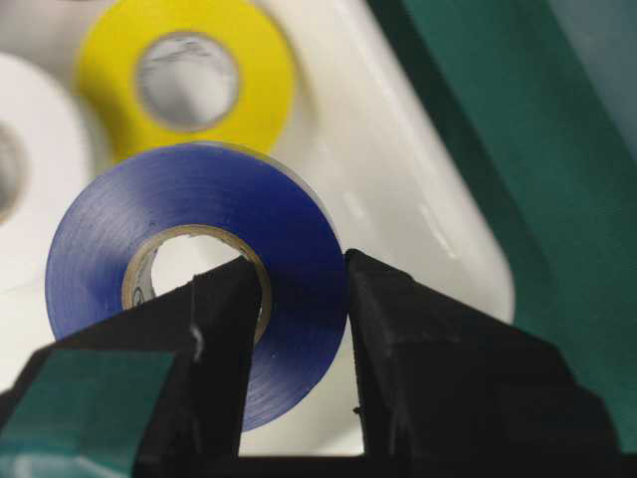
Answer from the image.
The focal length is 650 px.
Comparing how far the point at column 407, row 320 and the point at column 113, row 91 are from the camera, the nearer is the point at column 407, row 320.
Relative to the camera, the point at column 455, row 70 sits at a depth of 26.7 centimeters.
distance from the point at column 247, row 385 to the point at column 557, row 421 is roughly 7.4 centimeters
